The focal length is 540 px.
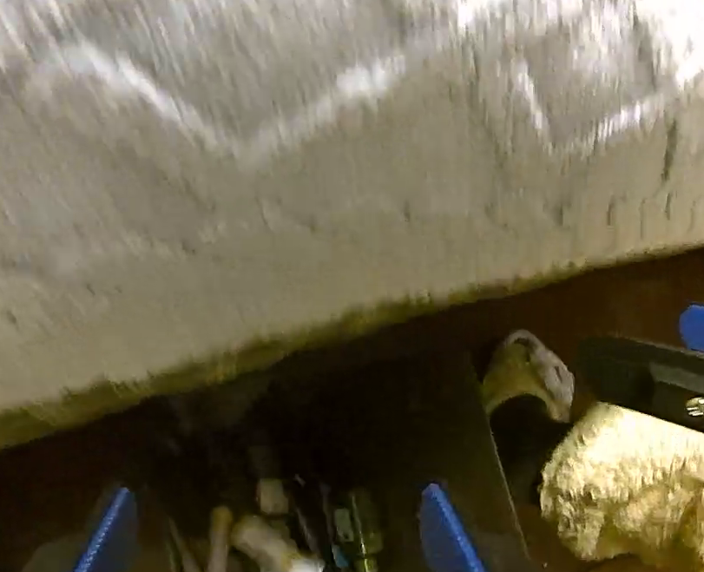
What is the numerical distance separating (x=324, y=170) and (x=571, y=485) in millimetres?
354

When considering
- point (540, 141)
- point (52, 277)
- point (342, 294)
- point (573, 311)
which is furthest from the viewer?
point (573, 311)

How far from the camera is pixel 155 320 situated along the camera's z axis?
14.0cm

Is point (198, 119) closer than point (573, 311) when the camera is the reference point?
Yes

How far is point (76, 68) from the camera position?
3.01 inches

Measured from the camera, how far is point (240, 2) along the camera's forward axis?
85 mm

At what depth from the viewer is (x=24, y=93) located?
0.07 m

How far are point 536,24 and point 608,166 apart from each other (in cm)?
7.5

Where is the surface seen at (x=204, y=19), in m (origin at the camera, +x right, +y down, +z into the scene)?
(-0.024, -0.048, 0.084)

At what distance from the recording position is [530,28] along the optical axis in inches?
4.51

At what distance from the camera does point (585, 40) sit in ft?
0.41

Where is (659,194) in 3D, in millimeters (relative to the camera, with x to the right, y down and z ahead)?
(141, -45, 213)

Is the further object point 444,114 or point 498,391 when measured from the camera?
point 498,391

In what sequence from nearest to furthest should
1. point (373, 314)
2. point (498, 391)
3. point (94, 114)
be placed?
point (94, 114) → point (373, 314) → point (498, 391)

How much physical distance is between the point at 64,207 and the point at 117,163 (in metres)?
0.01

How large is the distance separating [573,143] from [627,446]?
0.27m

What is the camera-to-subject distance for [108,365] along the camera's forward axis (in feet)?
0.48

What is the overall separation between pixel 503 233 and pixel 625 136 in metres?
0.06

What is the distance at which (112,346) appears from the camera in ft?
0.45

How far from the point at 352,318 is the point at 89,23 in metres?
0.15

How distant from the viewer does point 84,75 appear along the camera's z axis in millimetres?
78

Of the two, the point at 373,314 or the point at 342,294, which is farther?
the point at 373,314

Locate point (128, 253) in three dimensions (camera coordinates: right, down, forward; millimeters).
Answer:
(-50, -8, 113)
